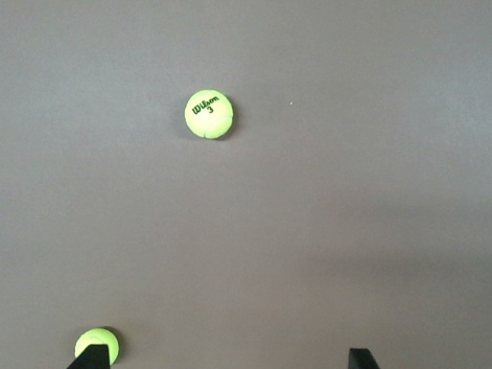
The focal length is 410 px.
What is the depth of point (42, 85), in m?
0.619
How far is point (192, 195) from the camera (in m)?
0.643
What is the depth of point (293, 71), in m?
0.605
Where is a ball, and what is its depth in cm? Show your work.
Position in the image: (208, 111)
Edge pixels: (208, 90), (208, 138)
Apparent span = 138 - 90 = 48 px
Actual span ≈ 6.6 cm
Depth = focal length × actual span / apparent span = 410 × 6.6 / 48 = 56.4 cm
